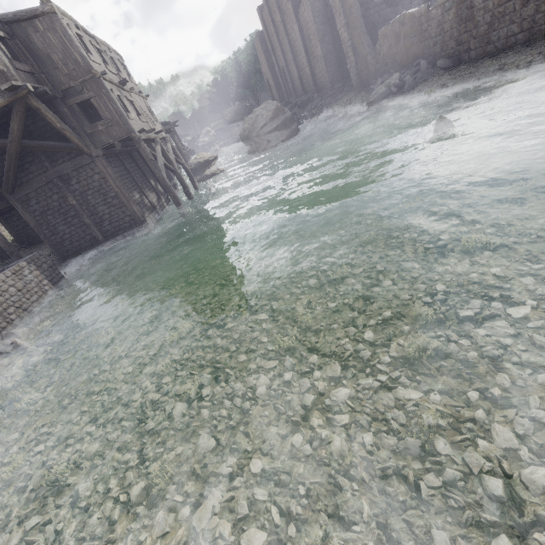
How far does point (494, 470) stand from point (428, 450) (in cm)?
50

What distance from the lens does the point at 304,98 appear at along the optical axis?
3388 cm

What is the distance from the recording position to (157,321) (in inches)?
263

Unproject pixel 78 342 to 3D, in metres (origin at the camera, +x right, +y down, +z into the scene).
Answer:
(-5.13, 1.86, 7.22)

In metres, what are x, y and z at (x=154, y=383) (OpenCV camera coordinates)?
(-2.13, 2.01, 4.93)

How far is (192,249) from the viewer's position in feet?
34.2

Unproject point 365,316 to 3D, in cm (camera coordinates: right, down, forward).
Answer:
(151, 71, 442)

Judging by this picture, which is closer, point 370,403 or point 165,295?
point 370,403

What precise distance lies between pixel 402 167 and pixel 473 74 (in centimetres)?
856

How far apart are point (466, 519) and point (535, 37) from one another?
1773 centimetres

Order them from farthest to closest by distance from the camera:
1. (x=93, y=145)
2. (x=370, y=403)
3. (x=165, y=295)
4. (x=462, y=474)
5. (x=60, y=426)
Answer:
(x=93, y=145), (x=165, y=295), (x=60, y=426), (x=370, y=403), (x=462, y=474)

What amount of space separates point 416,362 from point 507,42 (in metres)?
17.1

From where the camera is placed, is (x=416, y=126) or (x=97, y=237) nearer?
(x=416, y=126)

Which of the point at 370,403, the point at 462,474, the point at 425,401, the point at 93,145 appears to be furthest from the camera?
the point at 93,145

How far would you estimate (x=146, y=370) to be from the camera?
533 cm

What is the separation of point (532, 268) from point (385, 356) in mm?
2546

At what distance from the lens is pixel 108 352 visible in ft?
20.8

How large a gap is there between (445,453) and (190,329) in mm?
4824

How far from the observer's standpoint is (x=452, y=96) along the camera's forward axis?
40.0 ft

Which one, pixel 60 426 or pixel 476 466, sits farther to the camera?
pixel 60 426

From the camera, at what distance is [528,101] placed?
8.60 m

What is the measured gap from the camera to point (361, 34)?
21.2m

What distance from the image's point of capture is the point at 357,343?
3982mm
